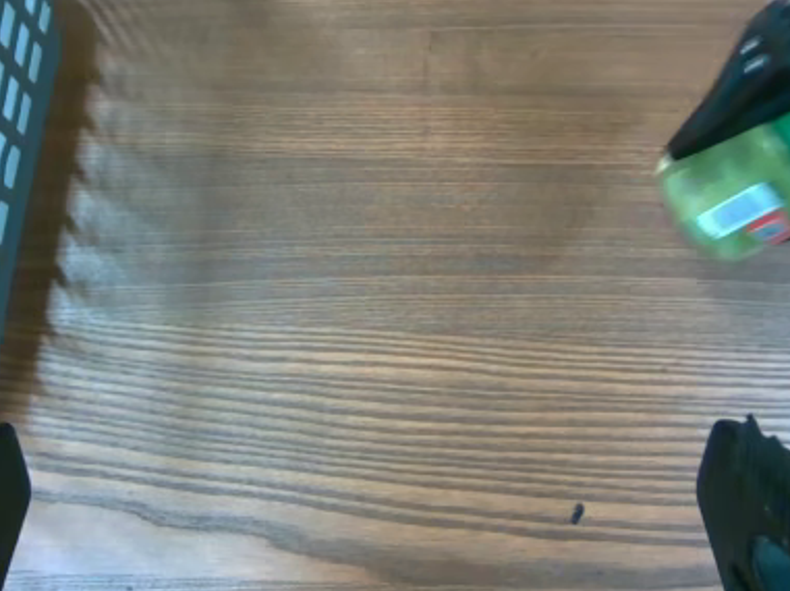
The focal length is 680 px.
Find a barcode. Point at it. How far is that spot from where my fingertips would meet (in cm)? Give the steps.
Where the fingertips would meet: at (359, 459), depth ≈ 9.5 cm
Barcode: at (753, 202), depth ≈ 31.3 cm
Ahead = object depth − fingertip depth = 31.3 − 9.5 = 21.8 cm
Right of the fingertips ≈ 18.2 cm
Down from the fingertips ≈ -4.3 cm
Distance = √(ahead² + right² + down²) = √(21.8² + 18.2² + (-4.3)²) = 28.7 cm
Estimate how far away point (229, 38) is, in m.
0.50
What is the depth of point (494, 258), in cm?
45.1
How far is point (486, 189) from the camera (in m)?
0.46
